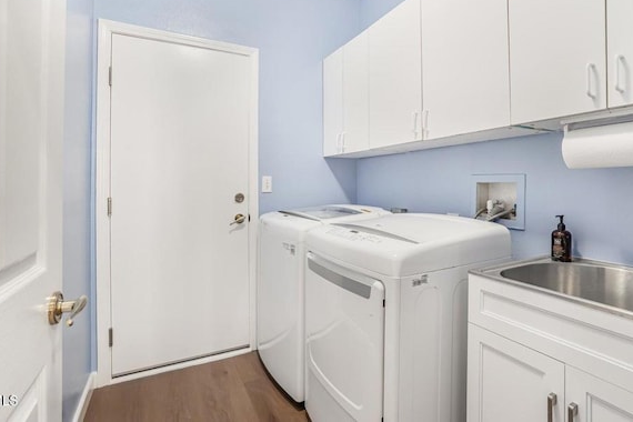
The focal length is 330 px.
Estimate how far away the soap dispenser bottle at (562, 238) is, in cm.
135.5
